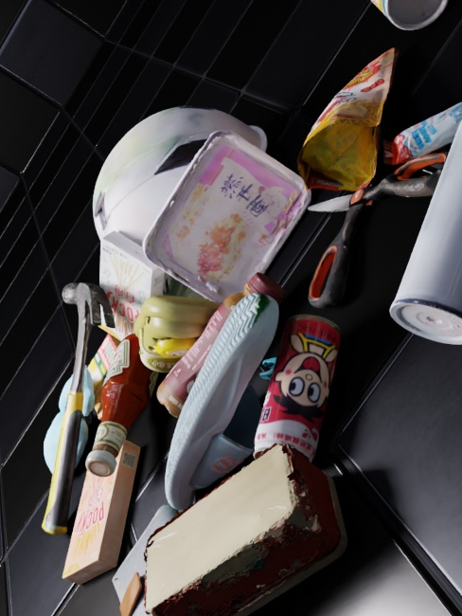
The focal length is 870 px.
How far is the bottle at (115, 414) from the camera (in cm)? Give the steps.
Edge pixels: (136, 336), (97, 476)
True size: about 17.5 cm
Size in the image = sqrt((136 - 97)^2 + (476 - 336)^2) = 145 px
Depth = focal length * true size / size in the image = 870 * 17.5 / 145 = 105.0 cm
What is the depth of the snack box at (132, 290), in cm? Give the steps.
Edge pixels: (100, 241), (133, 332)
True size: about 12.3 cm
Size in the image = sqrt((133 - 100)^2 + (332 - 241)^2) = 97 px
Depth = focal length * true size / size in the image = 870 * 12.3 / 97 = 110.3 cm
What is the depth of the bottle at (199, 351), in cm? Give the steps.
Edge pixels: (271, 279), (160, 403)
True size: about 17.8 cm
Size in the image = sqrt((271 - 160)^2 + (403 - 279)^2) = 166 px
Depth = focal length * true size / size in the image = 870 * 17.8 / 166 = 93.3 cm
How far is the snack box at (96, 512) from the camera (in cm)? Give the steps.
Edge pixels: (125, 441), (96, 577)
True size: about 16.4 cm
Size in the image = sqrt((125 - 96)^2 + (577 - 441)^2) = 139 px
Depth = focal length * true size / size in the image = 870 * 16.4 / 139 = 102.6 cm
